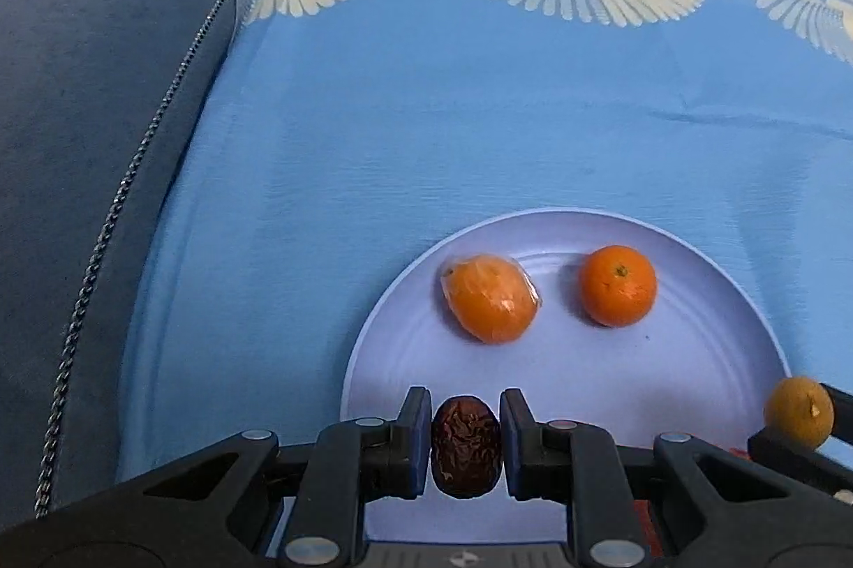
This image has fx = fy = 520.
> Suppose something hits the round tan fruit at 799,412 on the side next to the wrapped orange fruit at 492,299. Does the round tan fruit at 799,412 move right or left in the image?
right
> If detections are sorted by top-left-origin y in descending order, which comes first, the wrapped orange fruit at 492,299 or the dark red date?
the dark red date
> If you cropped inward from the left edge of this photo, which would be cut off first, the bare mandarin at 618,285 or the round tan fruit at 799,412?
the bare mandarin
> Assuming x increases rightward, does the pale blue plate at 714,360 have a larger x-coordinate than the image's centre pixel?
yes
